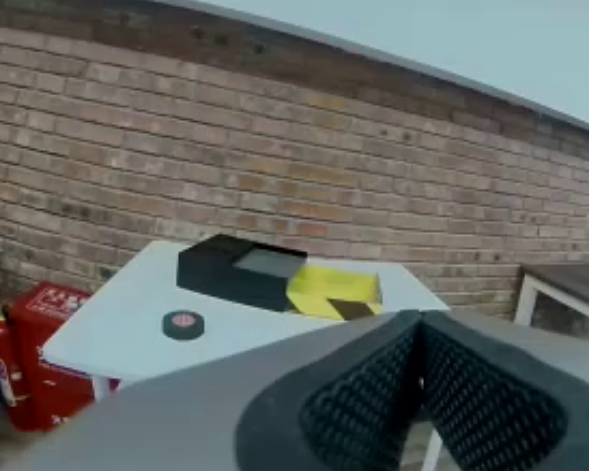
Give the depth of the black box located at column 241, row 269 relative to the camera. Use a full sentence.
The z-distance from the camera to the black box located at column 241, row 269 is 0.718 m.
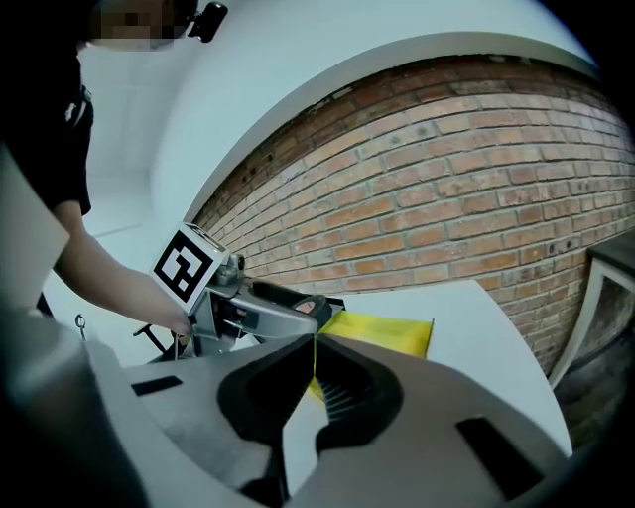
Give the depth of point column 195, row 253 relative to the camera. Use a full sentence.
The z-distance from the camera to point column 195, row 253 is 0.114 m.
